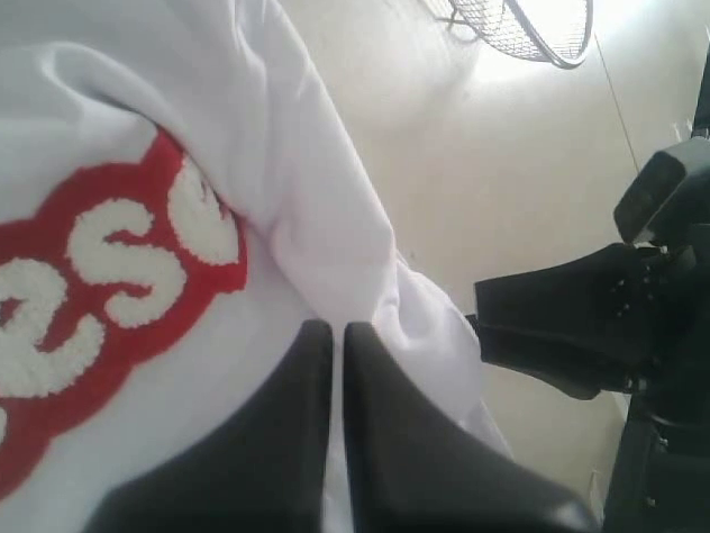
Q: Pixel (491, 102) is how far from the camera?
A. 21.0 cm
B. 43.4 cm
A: B
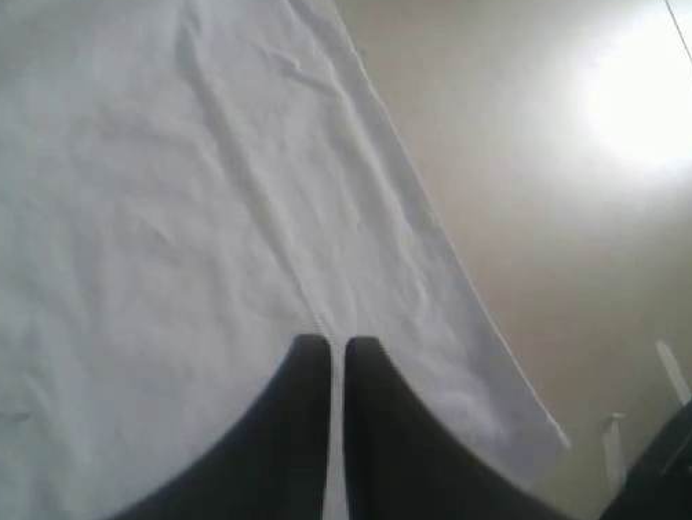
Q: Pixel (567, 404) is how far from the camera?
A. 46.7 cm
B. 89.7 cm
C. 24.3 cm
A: A
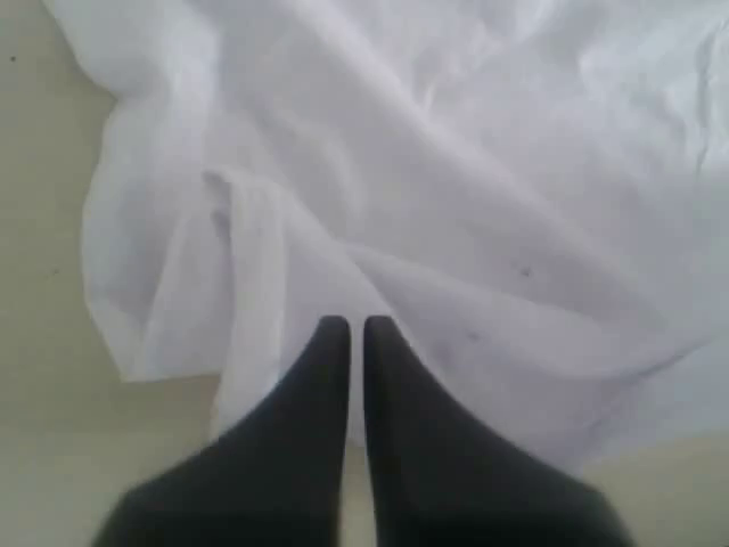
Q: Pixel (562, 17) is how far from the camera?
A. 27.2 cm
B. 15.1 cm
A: A
